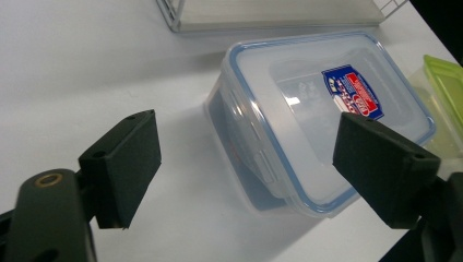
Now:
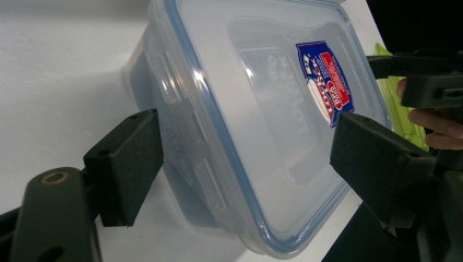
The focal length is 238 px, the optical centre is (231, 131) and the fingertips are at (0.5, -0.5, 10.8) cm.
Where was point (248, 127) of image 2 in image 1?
[288, 131]
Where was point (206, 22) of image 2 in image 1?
[257, 69]
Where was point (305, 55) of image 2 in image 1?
[330, 78]
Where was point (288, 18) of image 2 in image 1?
[316, 53]
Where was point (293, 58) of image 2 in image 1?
[319, 82]
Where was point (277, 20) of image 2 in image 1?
[307, 57]
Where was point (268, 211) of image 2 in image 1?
[306, 185]
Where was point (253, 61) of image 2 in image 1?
[288, 88]
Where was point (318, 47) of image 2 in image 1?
[343, 70]
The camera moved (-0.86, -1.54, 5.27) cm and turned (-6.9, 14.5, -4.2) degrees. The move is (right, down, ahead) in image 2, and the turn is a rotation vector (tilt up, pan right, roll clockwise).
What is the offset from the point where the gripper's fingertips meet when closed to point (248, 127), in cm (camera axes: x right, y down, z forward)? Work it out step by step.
Match in image 1: (288, 131)
Lens distortion: small
Without the rotation = (288, 131) rotated by (6.9, -14.5, 4.2) degrees = (228, 104)
Disparity in y = 104 - 127 = -23 px
Pixels from centre = 104 - 131 = -27 px
Depth = (focal length · move down - pixels from centre · move ahead) / disparity = (238 · (-1.54) - (-27) · 5.27) / (-23) = (-366.52 - (-142.29)) / (-23) = -224.23 / (-23) = 9.7 cm
Right of the camera = (x - centre x) · depth / focal length = (248 - 231) · 9.7 / 238 = 0.7 cm
Down from the camera = (y - centre y) · depth / focal length = (127 - 131) · 9.7 / 238 = -0.2 cm
Offset = (right, down, depth) - fingertips = (0.7, -0.2, 9.7) - (0.5, -0.5, 10.8) = (0.2, 0.3, -1.1) cm
Between the fingers? yes
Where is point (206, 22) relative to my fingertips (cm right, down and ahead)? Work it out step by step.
Match in image 1: (257, 69)
Lens distortion: small
Without the rotation = (257, 69) rotated by (6.9, -14.5, 4.2) degrees = (202, 37)
Disparity in y = 37 - 22 = 15 px
Pixels from centre = 37 - 131 = -94 px
Depth = (focal length · move down - pixels from centre · move ahead) / disparity = (238 · (-1.54) - (-94) · 5.27) / 15 = (-366.52 - (-495.38)) / 15 = 128.86 / 15 = 8.6 cm
Right of the camera = (x - centre x) · depth / focal length = (206 - 231) · 8.6 / 238 = -0.9 cm
Down from the camera = (y - centre y) · depth / focal length = (22 - 131) · 8.6 / 238 = -3.9 cm
Offset = (right, down, depth) - fingertips = (-0.9, -3.9, 8.6) - (0.5, -0.5, 10.8) = (-1.4, -3.4, -2.2) cm
Between the fingers? no
